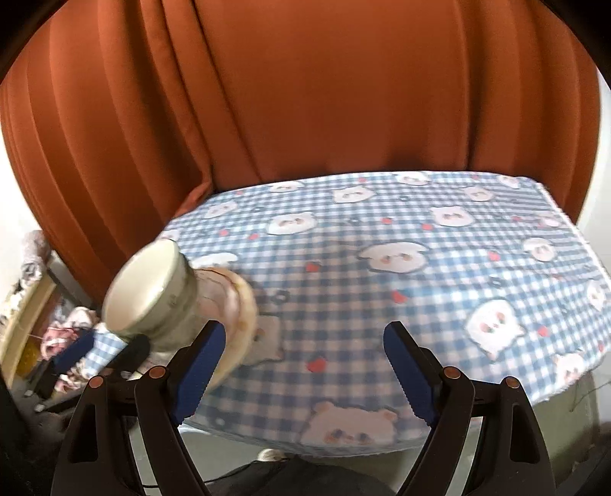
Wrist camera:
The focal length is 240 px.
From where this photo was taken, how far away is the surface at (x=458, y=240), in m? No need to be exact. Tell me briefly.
Along the camera's viewing axis, the surface at (x=458, y=240) is 0.36 m out.
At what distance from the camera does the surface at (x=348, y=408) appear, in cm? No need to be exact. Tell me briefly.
Seen from the camera, the surface at (x=348, y=408) lies at a depth of 21 cm.
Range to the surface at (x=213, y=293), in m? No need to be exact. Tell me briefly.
The surface at (x=213, y=293) is at a depth of 0.31 m.
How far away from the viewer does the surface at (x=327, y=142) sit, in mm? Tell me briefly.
The distance between the lens and the surface at (x=327, y=142) is 543 mm.
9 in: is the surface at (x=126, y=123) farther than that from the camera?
Yes.
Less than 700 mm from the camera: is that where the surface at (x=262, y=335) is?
Yes.
